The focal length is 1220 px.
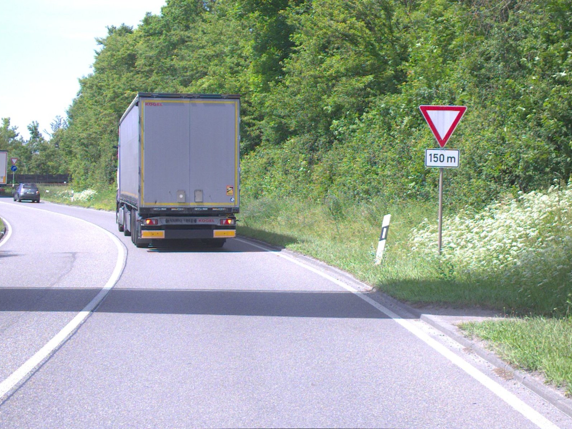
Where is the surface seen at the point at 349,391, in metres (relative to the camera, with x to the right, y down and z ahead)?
(0.49, 1.35, 9.39)

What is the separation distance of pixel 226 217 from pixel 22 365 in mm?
19543

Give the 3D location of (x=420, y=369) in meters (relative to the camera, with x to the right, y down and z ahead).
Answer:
(1.16, 1.32, 10.54)

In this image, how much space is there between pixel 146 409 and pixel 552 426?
9.25ft

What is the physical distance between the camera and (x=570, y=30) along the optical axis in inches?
965

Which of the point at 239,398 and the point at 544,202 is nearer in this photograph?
the point at 239,398

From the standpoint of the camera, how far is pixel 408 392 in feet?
30.8

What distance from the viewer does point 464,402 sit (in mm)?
8951

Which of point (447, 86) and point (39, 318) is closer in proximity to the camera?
point (39, 318)

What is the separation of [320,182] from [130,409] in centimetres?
3943

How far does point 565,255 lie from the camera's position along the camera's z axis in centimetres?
1665

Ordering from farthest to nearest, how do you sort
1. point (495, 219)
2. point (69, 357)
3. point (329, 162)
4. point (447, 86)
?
point (329, 162)
point (447, 86)
point (495, 219)
point (69, 357)

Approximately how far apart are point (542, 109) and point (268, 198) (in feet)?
105

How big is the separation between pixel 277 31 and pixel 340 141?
7.73 meters

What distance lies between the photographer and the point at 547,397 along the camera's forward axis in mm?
8891

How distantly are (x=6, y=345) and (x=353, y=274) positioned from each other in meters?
10.1

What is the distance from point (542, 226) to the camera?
19412 millimetres

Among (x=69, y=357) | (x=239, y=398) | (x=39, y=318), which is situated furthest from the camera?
(x=39, y=318)

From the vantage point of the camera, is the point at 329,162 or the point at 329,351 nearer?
the point at 329,351

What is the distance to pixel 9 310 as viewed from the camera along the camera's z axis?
636 inches

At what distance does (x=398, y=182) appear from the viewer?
36163 millimetres

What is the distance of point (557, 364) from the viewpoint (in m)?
9.73

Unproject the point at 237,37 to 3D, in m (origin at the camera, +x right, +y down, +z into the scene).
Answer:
(-2.58, -9.33, 65.09)
